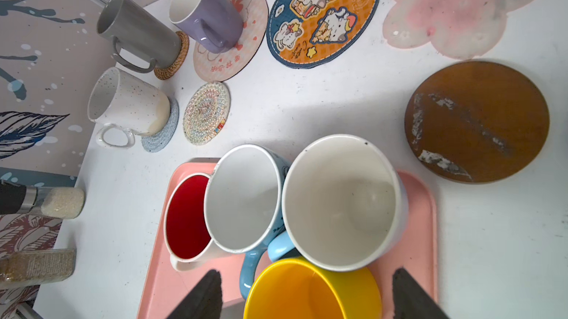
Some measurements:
(1) Numbering them 1 and 2 from the left in this photo, which gets number 1, the yellow cup or the brown disc?
Solution: the yellow cup
(2) If the robot visits the brown disc first and then the yellow cup, which way does it travel between them, right or left?
Solution: left
